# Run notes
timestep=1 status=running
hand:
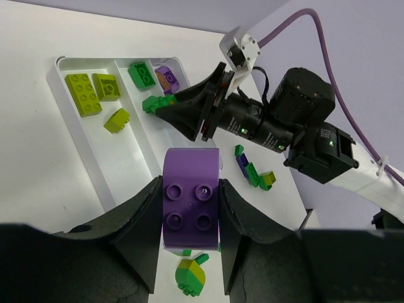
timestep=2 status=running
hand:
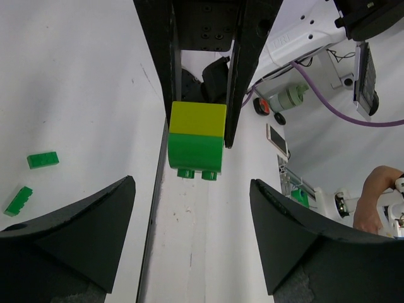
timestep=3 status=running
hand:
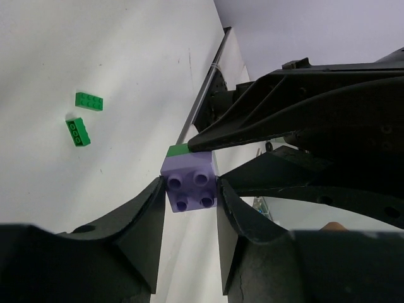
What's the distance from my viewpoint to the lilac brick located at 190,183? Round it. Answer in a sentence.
Seen from the camera, the lilac brick located at 190,183 lies at a depth of 0.15 m.
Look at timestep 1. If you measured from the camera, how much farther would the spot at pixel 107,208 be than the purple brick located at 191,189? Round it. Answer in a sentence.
With the purple brick located at 191,189 set to zero depth, the spot at pixel 107,208 sits at 0.24 m.
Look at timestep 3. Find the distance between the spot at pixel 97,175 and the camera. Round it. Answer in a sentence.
Measured from the camera, the spot at pixel 97,175 is 0.31 m away.
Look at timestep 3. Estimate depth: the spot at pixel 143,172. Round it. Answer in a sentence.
Measured from the camera, the spot at pixel 143,172 is 0.39 m away.
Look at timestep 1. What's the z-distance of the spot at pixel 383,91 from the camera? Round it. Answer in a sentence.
The z-distance from the camera to the spot at pixel 383,91 is 0.71 m.
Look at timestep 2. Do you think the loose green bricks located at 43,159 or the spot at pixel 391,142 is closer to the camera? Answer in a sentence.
Of the loose green bricks located at 43,159 and the spot at pixel 391,142, the one in front from the camera's view is the loose green bricks located at 43,159.
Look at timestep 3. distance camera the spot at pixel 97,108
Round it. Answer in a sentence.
The range from the camera to the spot at pixel 97,108 is 0.30 m.
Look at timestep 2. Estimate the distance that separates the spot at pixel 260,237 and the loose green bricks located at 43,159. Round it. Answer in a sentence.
From the spot at pixel 260,237 to the loose green bricks located at 43,159 it is 0.30 m.
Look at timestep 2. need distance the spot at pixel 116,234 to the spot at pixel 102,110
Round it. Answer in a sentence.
distance from the spot at pixel 116,234 to the spot at pixel 102,110 is roughly 0.33 m
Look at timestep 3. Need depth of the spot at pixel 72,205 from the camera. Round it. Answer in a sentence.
From the look of it, the spot at pixel 72,205 is 0.28 m from the camera.
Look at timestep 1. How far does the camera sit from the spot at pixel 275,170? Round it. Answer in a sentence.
Measured from the camera, the spot at pixel 275,170 is 0.82 m away.
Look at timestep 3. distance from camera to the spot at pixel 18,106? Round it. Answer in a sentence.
Measured from the camera, the spot at pixel 18,106 is 0.23 m away.
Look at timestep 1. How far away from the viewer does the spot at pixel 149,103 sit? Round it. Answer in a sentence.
Along the camera's viewing axis, the spot at pixel 149,103 is 0.46 m out.
